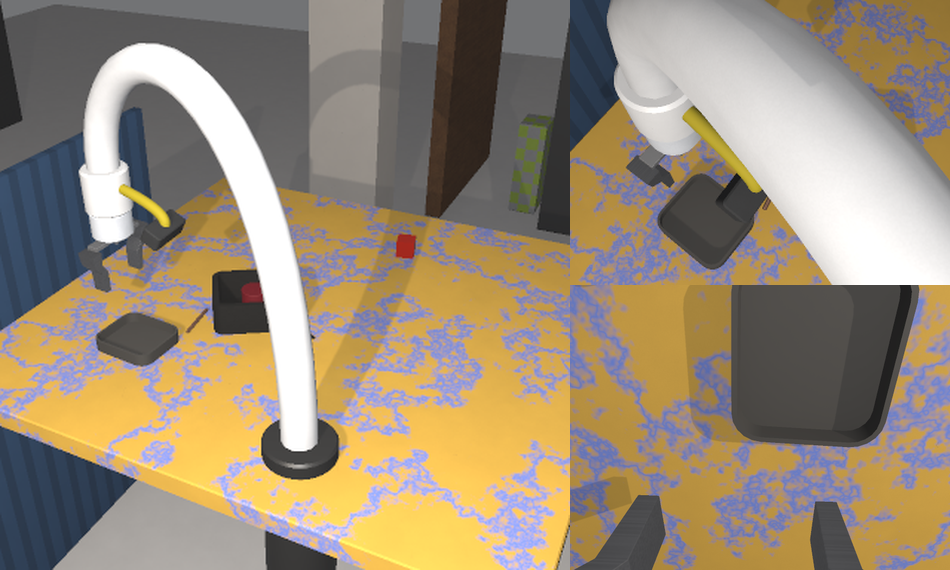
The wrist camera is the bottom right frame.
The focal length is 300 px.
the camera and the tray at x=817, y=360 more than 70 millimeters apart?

Yes.

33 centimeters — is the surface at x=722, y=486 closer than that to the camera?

Yes.

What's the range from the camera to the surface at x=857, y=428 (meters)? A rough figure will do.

Approx. 0.18 meters.

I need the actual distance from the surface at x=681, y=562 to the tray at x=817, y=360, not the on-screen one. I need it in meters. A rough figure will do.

Approx. 0.20 meters.

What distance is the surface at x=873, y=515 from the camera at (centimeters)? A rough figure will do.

Approx. 22 centimeters.

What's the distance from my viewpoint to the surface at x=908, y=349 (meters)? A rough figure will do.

Approx. 0.16 meters.

